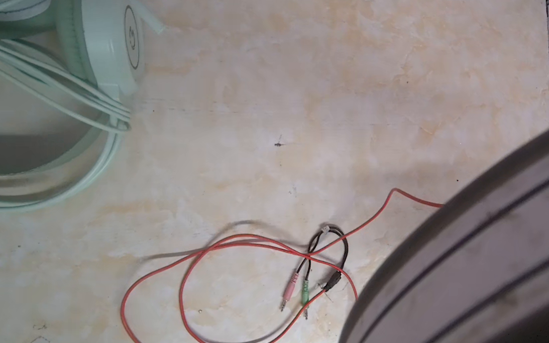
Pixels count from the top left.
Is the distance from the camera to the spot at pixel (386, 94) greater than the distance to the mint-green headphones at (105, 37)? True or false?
true
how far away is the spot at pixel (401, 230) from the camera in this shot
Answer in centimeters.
47.5 cm
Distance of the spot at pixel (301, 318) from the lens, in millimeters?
426 mm
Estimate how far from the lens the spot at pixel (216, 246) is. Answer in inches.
16.2 in
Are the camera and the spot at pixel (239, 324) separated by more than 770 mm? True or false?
false
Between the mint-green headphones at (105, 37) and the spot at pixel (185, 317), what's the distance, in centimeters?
26.8 cm
